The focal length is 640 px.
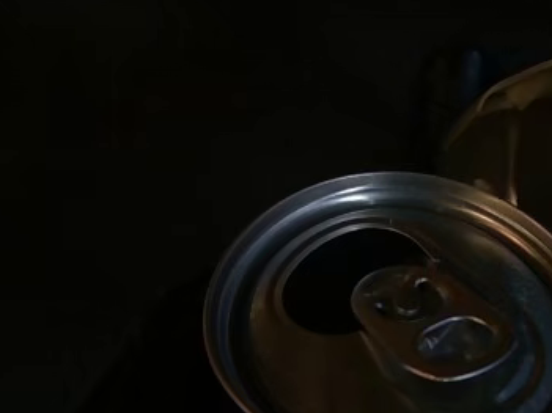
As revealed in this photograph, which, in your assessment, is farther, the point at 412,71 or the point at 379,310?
the point at 412,71

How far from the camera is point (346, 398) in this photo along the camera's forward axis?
0.072m

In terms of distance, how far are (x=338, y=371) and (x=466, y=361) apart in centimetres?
1.5

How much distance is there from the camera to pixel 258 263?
0.290ft

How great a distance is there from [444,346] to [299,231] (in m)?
0.027

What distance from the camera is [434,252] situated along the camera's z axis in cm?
8.7

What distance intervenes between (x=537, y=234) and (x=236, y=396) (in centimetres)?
4.8

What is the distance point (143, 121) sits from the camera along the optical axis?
55.7 cm

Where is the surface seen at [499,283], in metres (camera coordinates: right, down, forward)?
(0.030, 0.010, 0.083)

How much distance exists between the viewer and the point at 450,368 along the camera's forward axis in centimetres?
7.2

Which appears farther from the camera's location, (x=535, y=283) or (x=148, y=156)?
(x=148, y=156)

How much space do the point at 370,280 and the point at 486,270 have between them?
0.054 feet

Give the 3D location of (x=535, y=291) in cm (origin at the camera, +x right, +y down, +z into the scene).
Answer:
(3.5, 1.1, 8.1)

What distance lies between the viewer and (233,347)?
80mm

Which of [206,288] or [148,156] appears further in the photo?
[148,156]

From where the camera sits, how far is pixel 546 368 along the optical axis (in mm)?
73

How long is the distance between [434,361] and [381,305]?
11 mm

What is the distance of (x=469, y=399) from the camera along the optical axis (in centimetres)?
7.0

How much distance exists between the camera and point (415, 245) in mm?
89

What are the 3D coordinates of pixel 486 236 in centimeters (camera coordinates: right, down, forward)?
(3.0, 0.4, 8.9)
